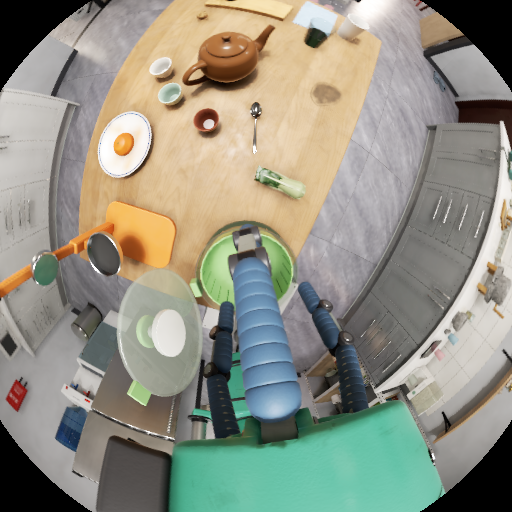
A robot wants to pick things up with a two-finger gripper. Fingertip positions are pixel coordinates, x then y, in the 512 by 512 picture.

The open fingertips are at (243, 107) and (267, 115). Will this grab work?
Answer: Yes

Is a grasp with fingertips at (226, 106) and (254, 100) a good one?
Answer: No

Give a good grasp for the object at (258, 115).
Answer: [[245, 107], [266, 114]]

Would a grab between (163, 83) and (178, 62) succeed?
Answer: Yes

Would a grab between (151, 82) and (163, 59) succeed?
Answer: Yes

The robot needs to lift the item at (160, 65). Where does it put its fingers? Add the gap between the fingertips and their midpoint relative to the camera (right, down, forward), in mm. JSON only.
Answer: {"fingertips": [[151, 79], [176, 62]], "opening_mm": 80, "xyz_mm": [-241, -484, 257]}

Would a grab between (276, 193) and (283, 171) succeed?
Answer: Yes

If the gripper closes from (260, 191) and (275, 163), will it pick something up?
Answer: Yes

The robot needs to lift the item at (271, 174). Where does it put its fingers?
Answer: [[275, 193], [283, 171]]

